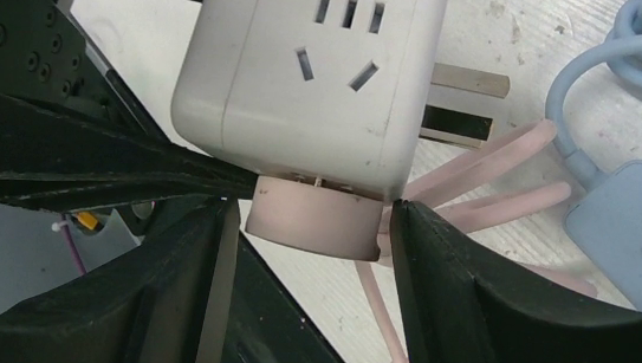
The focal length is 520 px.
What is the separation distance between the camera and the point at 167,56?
410 mm

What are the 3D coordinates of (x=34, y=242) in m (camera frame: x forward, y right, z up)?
(0.545, -0.303, -0.064)

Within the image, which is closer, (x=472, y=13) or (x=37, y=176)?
(x=37, y=176)

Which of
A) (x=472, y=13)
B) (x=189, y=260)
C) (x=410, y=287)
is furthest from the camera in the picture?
(x=472, y=13)

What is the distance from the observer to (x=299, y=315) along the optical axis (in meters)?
0.342

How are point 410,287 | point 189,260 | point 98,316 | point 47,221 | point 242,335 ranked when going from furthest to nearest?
point 47,221, point 242,335, point 410,287, point 189,260, point 98,316

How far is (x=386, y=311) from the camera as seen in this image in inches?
11.60

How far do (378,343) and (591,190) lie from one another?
15.2 cm

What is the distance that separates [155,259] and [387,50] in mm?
64

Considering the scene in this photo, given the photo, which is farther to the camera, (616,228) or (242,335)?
(242,335)

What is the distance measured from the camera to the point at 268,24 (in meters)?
0.115

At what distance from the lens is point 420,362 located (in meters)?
0.114

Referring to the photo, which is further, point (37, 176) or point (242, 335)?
point (242, 335)

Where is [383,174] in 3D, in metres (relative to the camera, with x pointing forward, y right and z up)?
(0.112, 0.014, 0.002)

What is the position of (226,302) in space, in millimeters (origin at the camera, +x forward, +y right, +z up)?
(140, -25, -32)

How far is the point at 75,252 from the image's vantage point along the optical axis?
49.4cm

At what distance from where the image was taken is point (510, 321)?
0.063m

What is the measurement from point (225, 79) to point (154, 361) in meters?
0.061

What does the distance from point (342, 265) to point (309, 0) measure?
8.90 inches

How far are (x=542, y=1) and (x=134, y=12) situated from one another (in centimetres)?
33.5

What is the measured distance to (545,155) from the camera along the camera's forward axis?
0.245m

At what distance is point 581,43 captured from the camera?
0.234 metres

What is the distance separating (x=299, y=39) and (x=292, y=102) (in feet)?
0.048
